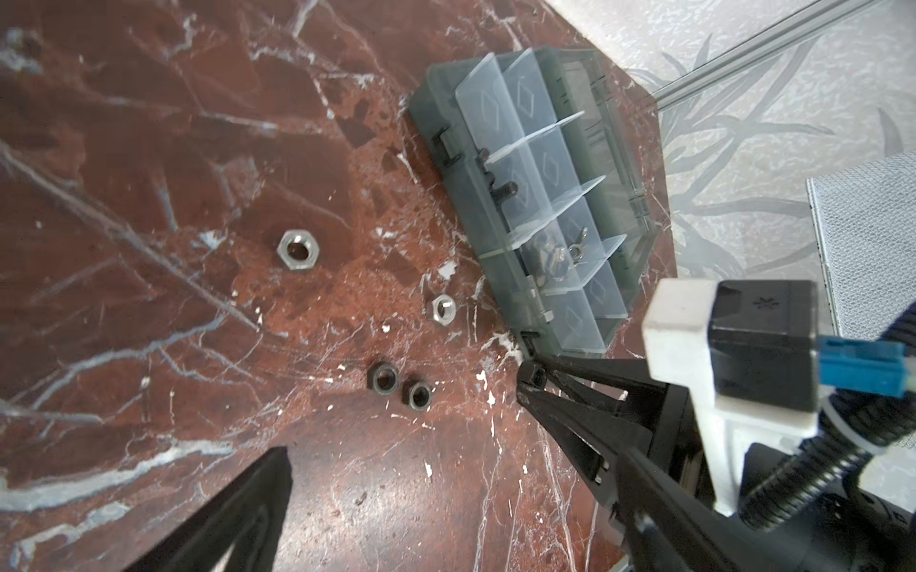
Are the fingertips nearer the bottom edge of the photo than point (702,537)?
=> no
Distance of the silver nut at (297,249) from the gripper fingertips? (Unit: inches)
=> 7.1
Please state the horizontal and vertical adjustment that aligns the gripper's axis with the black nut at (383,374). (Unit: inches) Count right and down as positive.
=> (-2.1, 3.1)
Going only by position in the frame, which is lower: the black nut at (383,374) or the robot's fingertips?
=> the robot's fingertips
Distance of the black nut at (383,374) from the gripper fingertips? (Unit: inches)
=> 6.4
